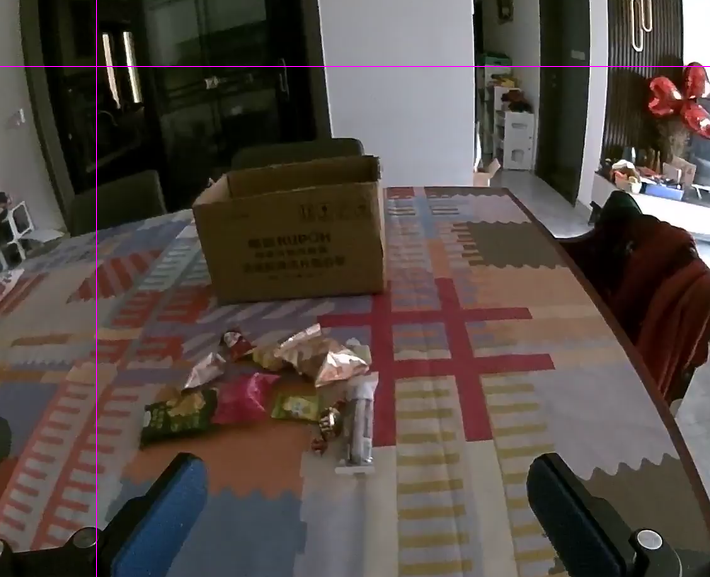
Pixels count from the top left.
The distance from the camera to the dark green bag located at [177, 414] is 34.0 cm.
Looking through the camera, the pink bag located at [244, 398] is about 33.8 cm away.
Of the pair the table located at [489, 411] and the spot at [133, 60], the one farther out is the spot at [133, 60].
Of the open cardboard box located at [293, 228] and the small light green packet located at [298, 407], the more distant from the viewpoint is the open cardboard box.
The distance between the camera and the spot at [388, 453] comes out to 30.6 cm.
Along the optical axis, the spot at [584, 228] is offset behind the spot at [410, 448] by 205.2 cm.
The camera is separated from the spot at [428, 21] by 126.2 cm.
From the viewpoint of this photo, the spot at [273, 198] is 43.2 cm away.
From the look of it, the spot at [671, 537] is 18.5 cm from the camera.
